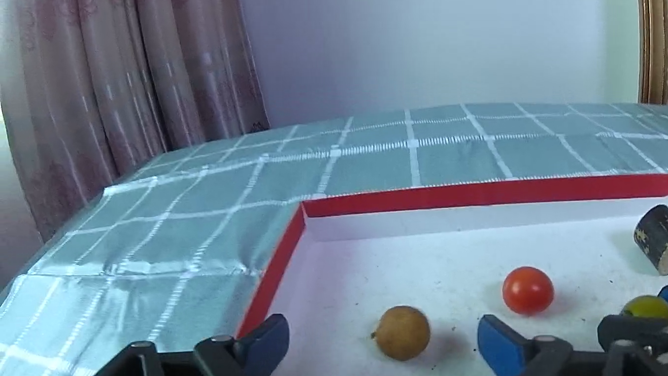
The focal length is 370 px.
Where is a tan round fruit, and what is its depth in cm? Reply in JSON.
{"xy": [403, 333], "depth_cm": 16.2}
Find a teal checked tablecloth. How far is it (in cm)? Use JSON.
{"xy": [148, 239], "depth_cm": 31.0}
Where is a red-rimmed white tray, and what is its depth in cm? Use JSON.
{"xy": [276, 264], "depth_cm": 20.6}
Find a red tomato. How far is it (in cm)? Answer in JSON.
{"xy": [528, 290], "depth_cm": 17.4}
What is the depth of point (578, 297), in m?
0.188
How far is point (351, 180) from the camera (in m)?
0.356
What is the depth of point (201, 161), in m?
0.496
